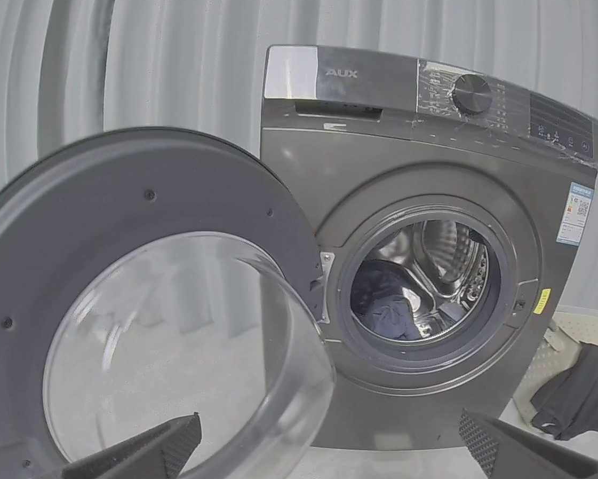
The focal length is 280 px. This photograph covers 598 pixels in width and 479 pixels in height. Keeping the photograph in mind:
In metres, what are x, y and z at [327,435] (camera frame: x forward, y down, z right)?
(0.561, 0.470, 0.061)

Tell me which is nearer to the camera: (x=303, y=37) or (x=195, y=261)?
(x=195, y=261)

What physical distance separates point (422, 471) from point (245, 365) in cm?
59.2

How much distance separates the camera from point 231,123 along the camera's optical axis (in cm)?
87.4

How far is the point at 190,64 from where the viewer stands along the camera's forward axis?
0.81m

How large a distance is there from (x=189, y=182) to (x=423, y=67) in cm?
35.7

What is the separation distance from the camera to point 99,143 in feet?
0.55

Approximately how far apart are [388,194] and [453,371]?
395 millimetres

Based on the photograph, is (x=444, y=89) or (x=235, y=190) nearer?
(x=235, y=190)

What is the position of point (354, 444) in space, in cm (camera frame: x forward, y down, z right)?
(56.0, 50.6, 13.1)

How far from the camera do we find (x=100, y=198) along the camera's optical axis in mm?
164

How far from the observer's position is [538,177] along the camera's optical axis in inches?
13.90

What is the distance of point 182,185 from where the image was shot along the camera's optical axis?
0.692 ft

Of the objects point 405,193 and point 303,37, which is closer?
point 405,193

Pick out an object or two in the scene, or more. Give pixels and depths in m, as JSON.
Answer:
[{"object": "door", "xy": [133, 327], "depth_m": 0.193}]

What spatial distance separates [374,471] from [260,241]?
644mm

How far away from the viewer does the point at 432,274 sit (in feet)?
2.40

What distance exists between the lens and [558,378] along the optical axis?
47.9 cm
